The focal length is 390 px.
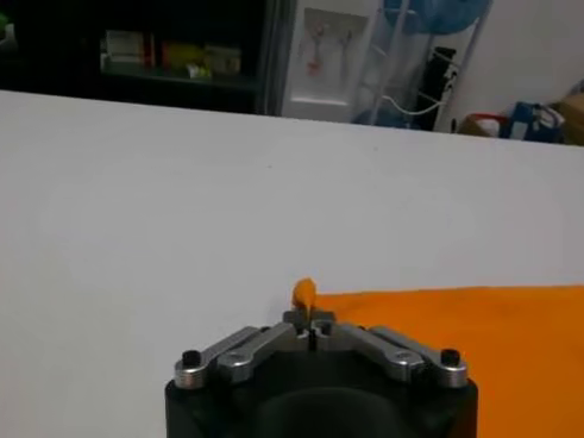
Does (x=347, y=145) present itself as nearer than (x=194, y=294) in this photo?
No

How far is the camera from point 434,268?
0.287 m

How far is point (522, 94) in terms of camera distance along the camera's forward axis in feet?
6.832

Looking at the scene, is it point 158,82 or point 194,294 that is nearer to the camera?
point 194,294

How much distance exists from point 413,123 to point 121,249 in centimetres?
171.3

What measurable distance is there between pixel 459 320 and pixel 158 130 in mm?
314

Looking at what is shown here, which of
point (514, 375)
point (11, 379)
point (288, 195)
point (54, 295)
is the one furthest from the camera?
point (288, 195)

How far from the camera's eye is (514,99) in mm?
2091

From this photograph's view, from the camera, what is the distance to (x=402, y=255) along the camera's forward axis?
294mm

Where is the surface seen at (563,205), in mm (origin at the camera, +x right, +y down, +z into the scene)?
(280, -14, 406)

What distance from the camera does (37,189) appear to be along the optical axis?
0.923 feet

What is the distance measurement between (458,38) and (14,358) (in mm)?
2005

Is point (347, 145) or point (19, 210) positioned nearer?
point (19, 210)

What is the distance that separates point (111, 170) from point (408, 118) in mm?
1642

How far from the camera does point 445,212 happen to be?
13.94 inches

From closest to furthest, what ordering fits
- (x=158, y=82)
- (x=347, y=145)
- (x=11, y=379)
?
(x=11, y=379) < (x=347, y=145) < (x=158, y=82)

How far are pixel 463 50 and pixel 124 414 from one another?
1936 mm

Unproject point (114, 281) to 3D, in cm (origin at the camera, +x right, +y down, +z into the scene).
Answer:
(-10.4, 3.6, 22.6)

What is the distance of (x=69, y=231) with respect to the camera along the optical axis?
25.3cm

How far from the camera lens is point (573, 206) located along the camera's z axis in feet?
1.338

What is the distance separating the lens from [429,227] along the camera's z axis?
330mm

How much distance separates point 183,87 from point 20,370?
1.418 meters

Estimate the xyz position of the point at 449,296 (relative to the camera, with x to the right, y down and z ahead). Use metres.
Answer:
(0.107, 0.053, 0.266)
